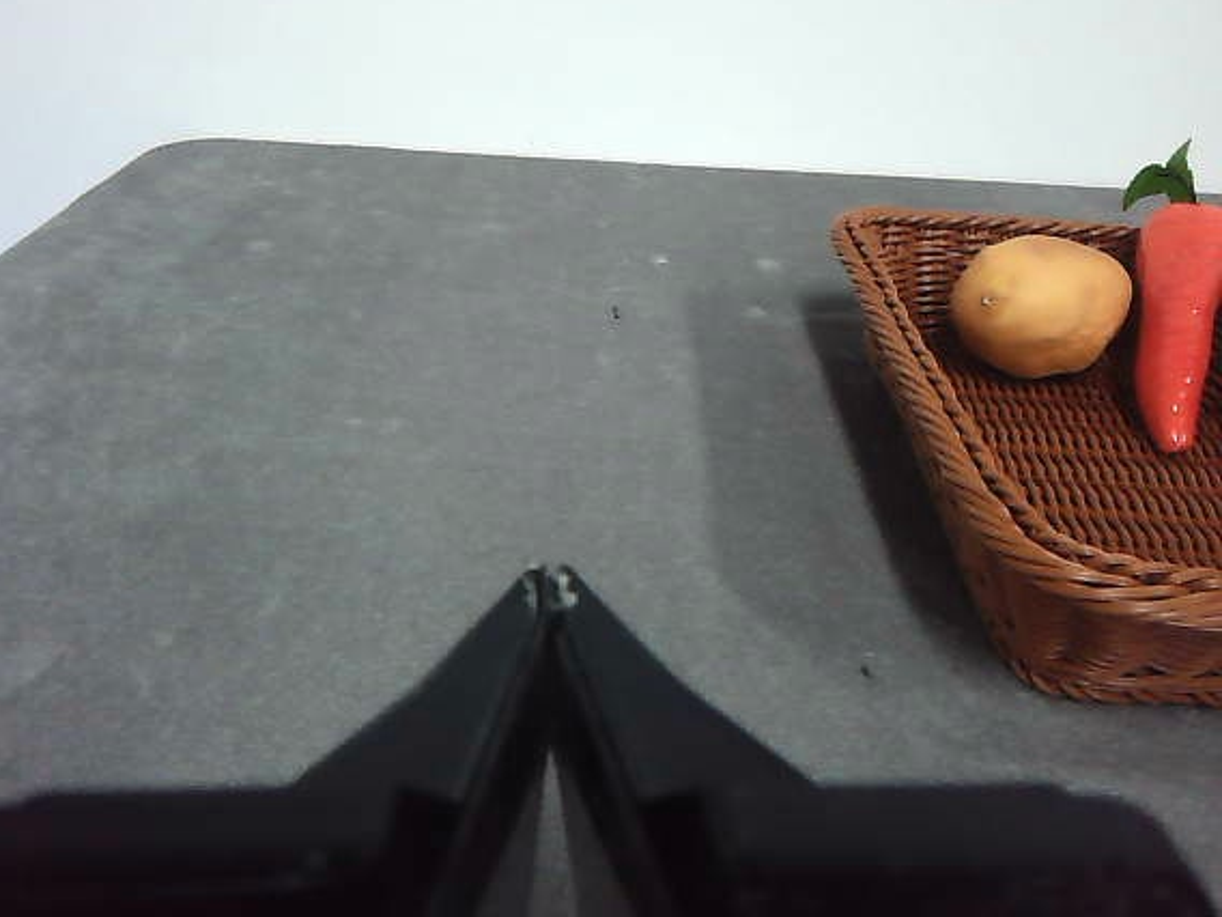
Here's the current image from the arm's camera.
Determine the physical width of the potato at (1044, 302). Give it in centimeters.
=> 6.7
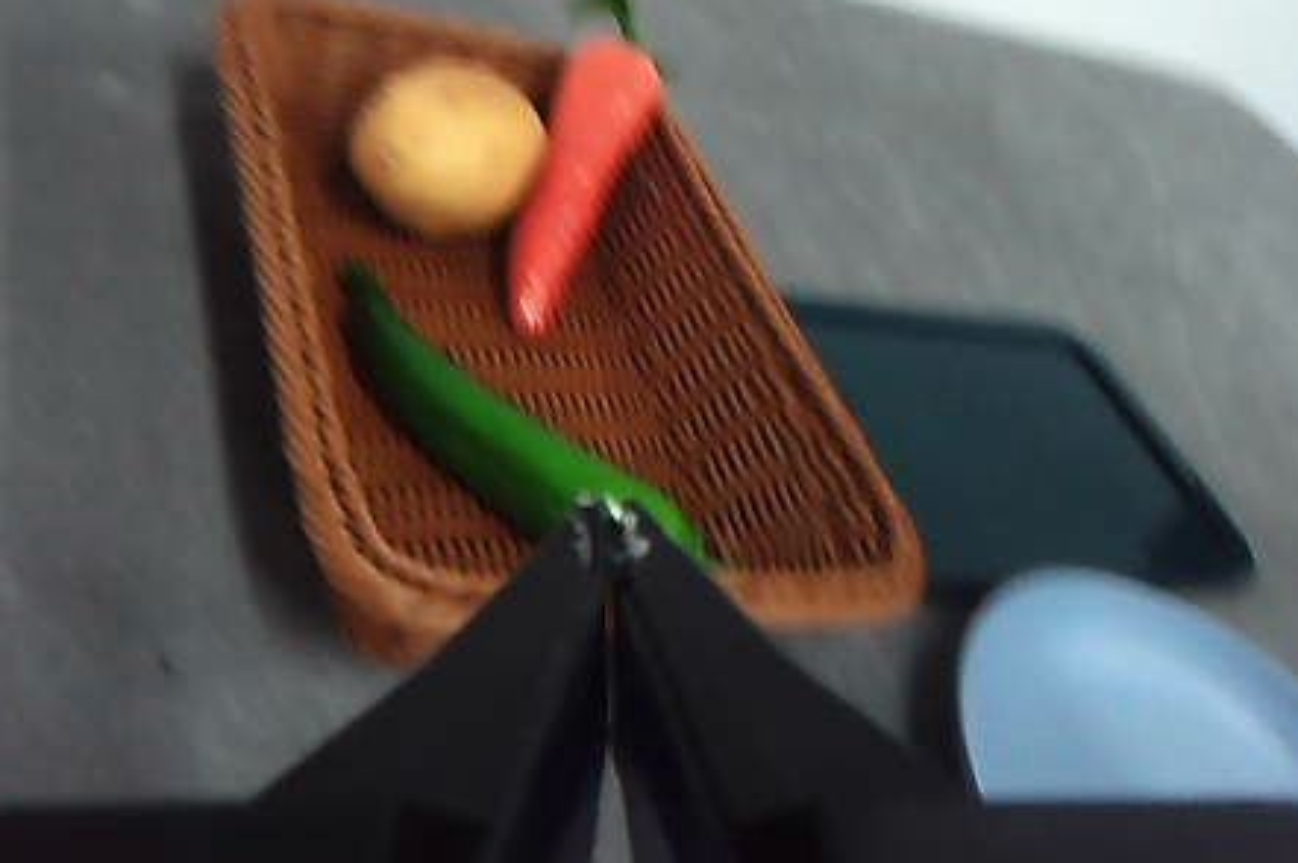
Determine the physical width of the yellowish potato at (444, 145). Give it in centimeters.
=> 6.9
